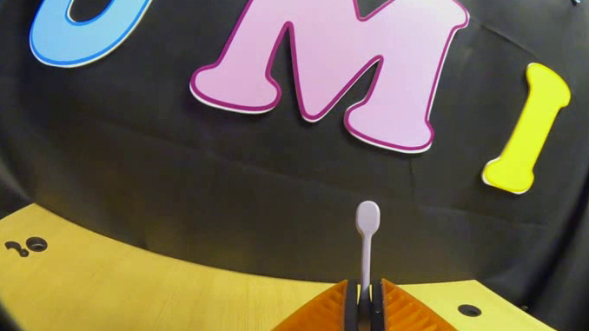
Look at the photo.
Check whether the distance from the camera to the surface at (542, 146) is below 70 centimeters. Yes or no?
yes
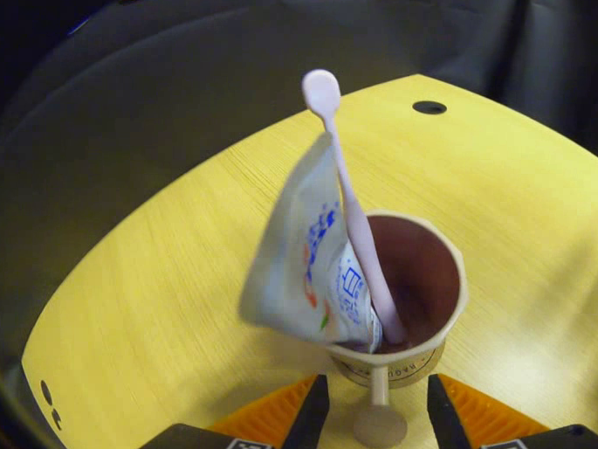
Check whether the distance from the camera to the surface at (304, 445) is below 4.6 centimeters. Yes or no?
no
